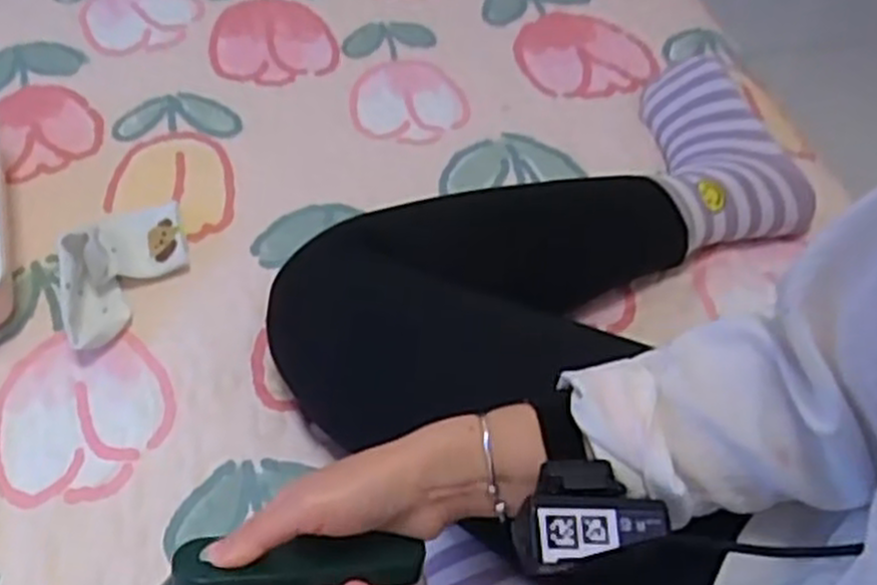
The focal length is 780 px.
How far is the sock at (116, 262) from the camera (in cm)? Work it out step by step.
Edge pixels: (57, 296), (189, 263)
True span ≈ 11.5 cm
Span in pixels = √((189 - 57)² + (296 - 263)²) = 136 px
Depth = focal length · true span / span in pixels = 780 · 11.5 / 136 = 66.0 cm
